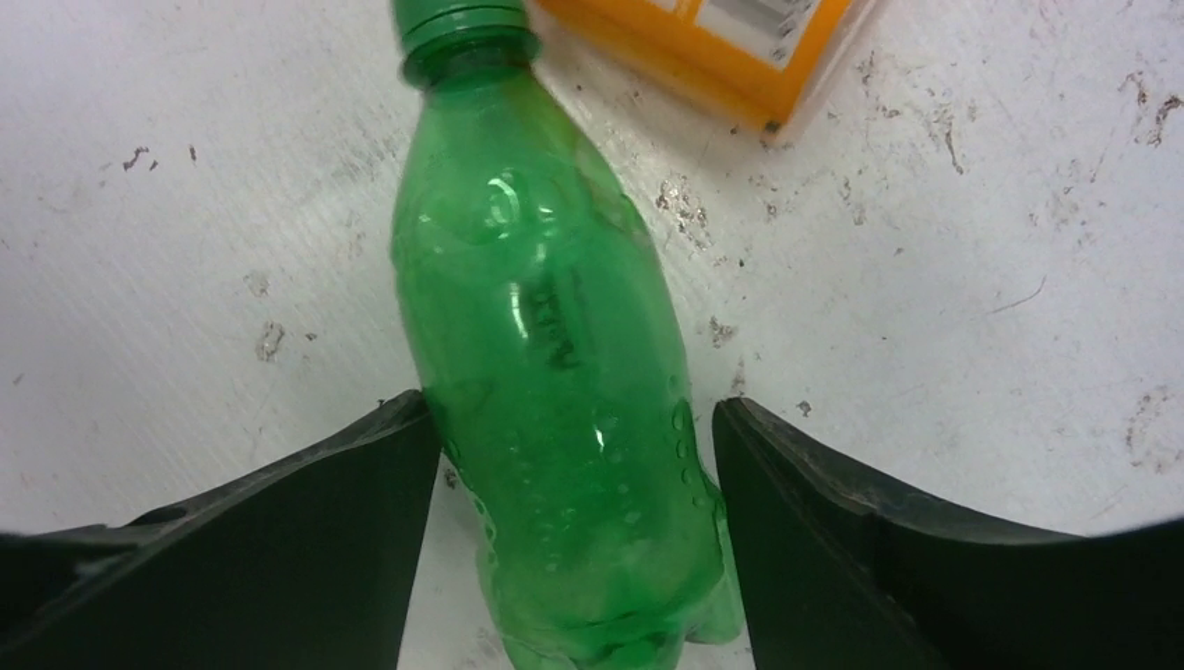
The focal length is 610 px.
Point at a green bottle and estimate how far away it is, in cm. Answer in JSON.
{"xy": [541, 324], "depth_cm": 11.4}
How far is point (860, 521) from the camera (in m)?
0.074
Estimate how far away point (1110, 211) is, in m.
0.170
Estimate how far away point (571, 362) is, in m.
0.116
